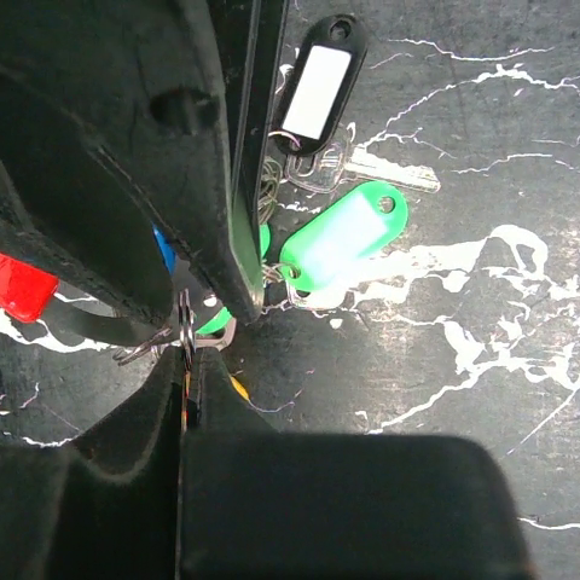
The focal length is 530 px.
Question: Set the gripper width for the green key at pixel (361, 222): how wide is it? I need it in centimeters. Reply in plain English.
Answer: To grasp the green key at pixel (361, 222), the gripper must open about 2.1 centimeters.

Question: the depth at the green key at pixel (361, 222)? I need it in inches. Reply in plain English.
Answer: The camera is separated from the green key at pixel (361, 222) by 7.1 inches.

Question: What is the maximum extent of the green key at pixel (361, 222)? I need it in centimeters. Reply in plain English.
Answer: Tip to tip, the green key at pixel (361, 222) measures about 5.0 centimeters.

